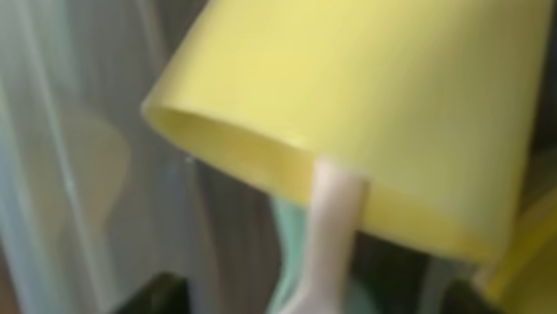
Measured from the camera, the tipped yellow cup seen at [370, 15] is 0.10 m away.
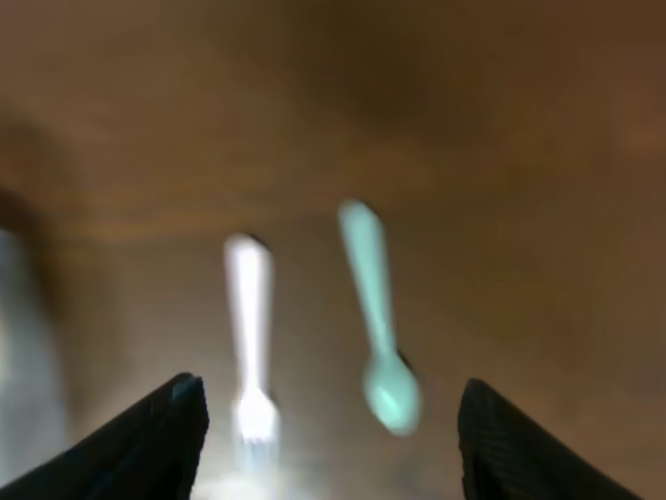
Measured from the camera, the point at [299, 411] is 0.32 m away.
